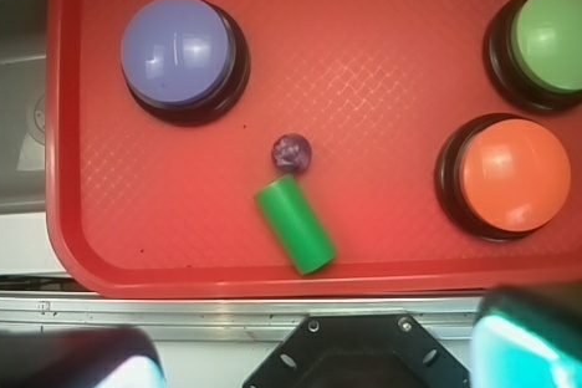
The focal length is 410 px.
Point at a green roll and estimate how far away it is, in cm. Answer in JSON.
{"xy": [292, 225], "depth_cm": 26.1}
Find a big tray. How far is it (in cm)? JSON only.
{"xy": [82, 238], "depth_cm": 28.1}
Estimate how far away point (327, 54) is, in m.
0.289
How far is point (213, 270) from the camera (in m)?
0.281
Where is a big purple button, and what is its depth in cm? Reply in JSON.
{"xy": [179, 52], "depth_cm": 25.1}
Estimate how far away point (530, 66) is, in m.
0.260
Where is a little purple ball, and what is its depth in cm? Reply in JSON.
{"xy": [290, 152], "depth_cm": 26.3}
